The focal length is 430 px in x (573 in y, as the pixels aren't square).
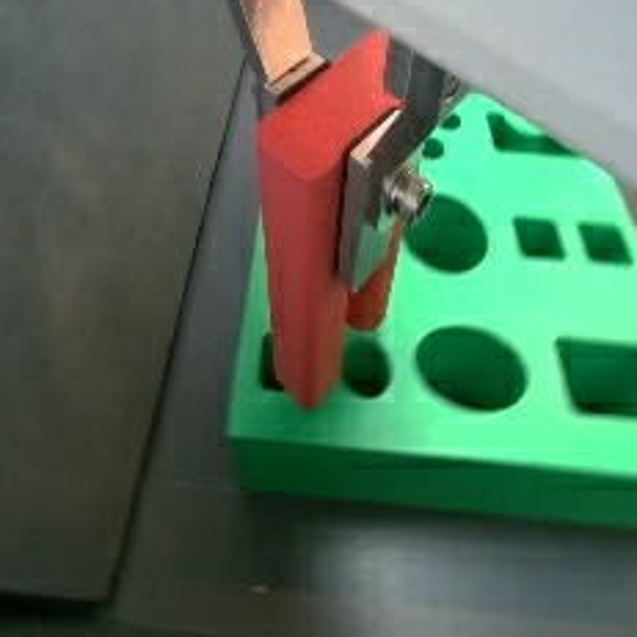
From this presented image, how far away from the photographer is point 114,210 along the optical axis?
0.850 ft

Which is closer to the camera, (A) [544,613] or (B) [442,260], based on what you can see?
(A) [544,613]

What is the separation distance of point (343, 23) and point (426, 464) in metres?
0.421

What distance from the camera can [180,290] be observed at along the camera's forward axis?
0.934 ft

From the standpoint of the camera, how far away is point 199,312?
0.948ft

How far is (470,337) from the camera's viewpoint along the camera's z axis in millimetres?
234

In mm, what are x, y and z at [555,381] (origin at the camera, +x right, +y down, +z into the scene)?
(116, 23, 215)

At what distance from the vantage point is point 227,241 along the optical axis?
32.1 centimetres

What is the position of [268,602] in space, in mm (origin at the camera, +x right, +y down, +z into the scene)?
(-24, 103, 208)

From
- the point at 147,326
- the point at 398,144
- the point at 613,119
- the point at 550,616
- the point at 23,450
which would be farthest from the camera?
the point at 147,326

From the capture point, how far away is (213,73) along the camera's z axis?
38.3 cm

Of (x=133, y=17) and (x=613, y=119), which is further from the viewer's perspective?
(x=133, y=17)

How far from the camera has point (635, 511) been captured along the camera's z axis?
0.218 m

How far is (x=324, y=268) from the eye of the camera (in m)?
0.136

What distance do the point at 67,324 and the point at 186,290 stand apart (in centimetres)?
9.1

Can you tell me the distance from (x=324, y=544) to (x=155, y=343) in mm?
132

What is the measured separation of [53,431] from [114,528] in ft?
0.154

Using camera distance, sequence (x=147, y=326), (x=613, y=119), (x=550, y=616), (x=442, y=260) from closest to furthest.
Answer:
(x=613, y=119), (x=550, y=616), (x=147, y=326), (x=442, y=260)

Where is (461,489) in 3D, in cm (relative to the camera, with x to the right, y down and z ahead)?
(7.0, 6.3, 21.5)

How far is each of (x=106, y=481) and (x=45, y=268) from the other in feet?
0.289

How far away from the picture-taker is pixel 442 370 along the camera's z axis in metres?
0.250

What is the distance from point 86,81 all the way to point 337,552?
0.263 m

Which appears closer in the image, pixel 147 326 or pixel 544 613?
pixel 544 613
